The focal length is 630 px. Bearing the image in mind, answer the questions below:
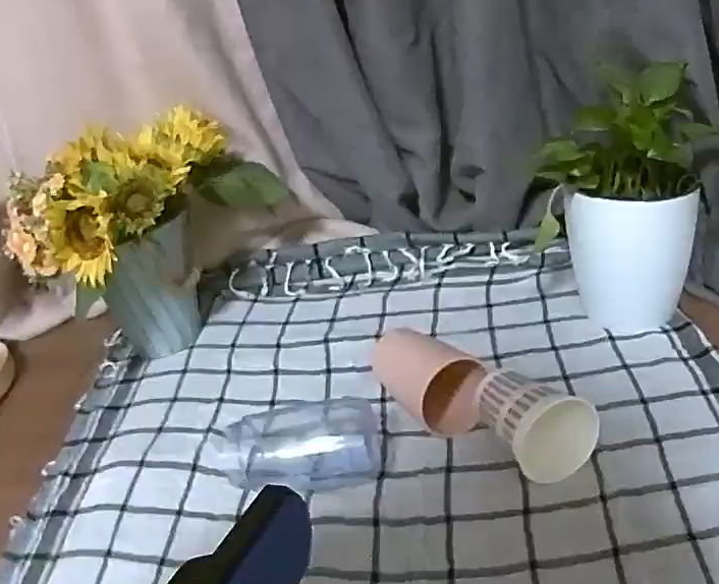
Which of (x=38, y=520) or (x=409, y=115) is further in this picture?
(x=409, y=115)

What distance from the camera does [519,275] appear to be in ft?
2.459

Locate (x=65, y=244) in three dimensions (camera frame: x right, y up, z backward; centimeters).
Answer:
(-31.0, 5.0, -60.2)

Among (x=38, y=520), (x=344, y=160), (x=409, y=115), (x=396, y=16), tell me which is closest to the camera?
(x=38, y=520)

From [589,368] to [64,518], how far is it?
1.716ft

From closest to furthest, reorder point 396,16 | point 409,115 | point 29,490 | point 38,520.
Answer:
point 38,520 < point 29,490 < point 396,16 < point 409,115

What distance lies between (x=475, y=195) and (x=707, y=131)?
290 mm

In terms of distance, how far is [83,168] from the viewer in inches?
23.97

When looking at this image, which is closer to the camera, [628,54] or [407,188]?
[628,54]

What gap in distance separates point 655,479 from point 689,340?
200 mm

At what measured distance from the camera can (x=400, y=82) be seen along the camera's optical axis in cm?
69.1

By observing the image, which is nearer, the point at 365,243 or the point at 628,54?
the point at 628,54

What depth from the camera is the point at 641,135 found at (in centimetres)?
50.5

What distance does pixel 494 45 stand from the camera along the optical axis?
62.1cm

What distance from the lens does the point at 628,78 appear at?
1.903ft

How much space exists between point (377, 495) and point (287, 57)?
0.502 m

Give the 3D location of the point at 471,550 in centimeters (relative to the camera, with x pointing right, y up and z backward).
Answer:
(7.2, -18.3, -41.3)

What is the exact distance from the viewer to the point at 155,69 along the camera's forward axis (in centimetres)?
72.3

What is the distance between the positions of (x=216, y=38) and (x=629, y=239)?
1.775 feet

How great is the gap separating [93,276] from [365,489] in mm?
346

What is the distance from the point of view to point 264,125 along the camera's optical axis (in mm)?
791

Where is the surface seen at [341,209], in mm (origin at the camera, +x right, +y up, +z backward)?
(-26, 110, -846)

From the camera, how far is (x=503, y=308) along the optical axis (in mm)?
693
